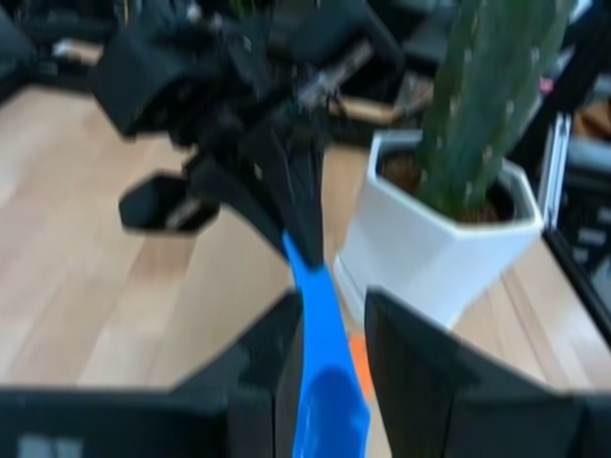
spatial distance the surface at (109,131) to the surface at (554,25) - 479 mm
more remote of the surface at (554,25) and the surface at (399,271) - the surface at (399,271)
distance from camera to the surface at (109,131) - 514 mm
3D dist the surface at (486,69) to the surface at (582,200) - 519 mm
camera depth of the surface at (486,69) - 255 mm
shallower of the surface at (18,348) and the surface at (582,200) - the surface at (18,348)
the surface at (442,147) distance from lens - 291 mm
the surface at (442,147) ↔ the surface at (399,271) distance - 96 mm
